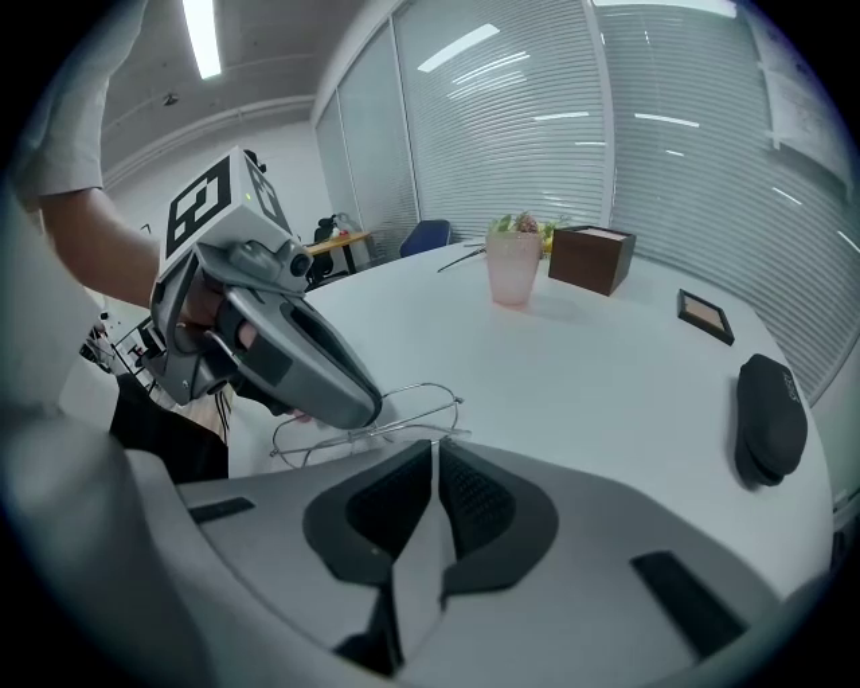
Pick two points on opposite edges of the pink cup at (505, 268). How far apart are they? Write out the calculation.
Physical span ≈ 6.1 cm
Opposite edges: (489, 268), (535, 268)
Span in the image = 535 - 489 = 46 px
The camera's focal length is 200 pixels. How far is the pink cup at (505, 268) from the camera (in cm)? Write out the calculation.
Depth = focal length × physical span / span in the image = 200 × 6.1 / 46 = 26.5 cm
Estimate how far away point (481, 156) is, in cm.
74.1
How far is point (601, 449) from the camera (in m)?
0.113
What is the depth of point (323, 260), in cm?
235.8
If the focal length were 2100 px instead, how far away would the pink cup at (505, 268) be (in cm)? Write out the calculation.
Depth = focal length × physical span / span in the image = 2100 × 6.1 / 46 = 278.5 cm
